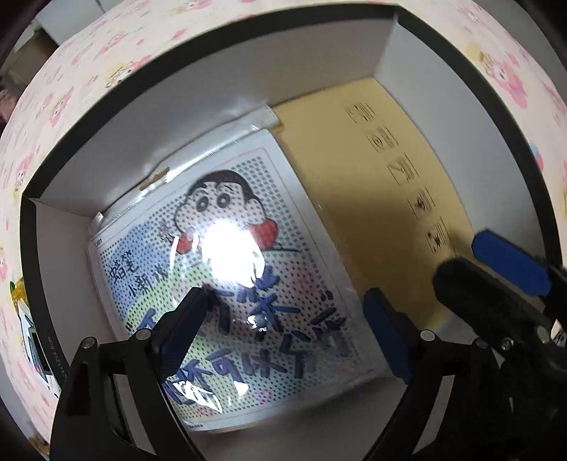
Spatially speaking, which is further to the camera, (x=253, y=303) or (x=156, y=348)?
(x=253, y=303)

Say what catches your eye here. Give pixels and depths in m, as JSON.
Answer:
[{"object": "cartoon packet", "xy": [226, 270], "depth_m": 0.112}]

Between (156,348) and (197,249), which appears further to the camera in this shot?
(197,249)

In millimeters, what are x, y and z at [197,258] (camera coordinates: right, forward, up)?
(-47, 113, -15)

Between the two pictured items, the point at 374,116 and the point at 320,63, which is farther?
the point at 374,116

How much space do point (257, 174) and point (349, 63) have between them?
0.335 feet

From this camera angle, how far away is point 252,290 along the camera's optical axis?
4.35 inches

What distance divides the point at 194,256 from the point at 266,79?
0.108m

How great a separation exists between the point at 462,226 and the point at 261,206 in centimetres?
14.0

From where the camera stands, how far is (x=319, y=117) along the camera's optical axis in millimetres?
127

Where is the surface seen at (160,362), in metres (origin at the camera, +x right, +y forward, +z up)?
(-0.044, 0.059, -0.048)

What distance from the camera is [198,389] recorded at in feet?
0.334

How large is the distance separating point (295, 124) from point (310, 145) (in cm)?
1.8

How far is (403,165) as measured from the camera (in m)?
0.123

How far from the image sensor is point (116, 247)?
115 millimetres

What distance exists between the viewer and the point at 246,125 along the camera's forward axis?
0.395 ft

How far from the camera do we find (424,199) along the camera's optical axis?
0.392 feet

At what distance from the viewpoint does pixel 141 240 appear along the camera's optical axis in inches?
4.53
